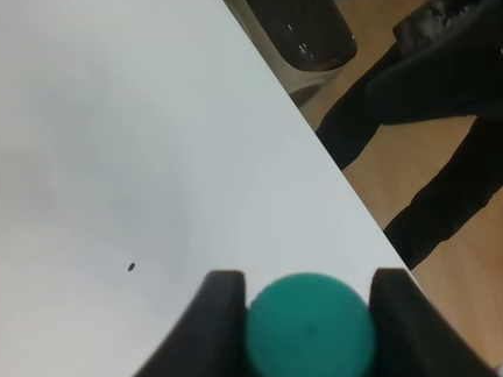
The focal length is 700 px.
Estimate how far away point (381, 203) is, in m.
1.98
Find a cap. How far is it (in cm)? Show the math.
Location: (310, 340)
Opposite edges: (246, 348), (375, 348)
Size in the image = 375 - 246 = 129 px
Real size: about 1.9 cm
Depth = focal length * real size / size in the image = 700 * 1.9 / 129 = 10.3 cm
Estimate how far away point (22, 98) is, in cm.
46.4
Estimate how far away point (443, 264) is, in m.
2.03
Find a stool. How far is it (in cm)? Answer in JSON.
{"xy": [291, 9], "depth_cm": 140.3}
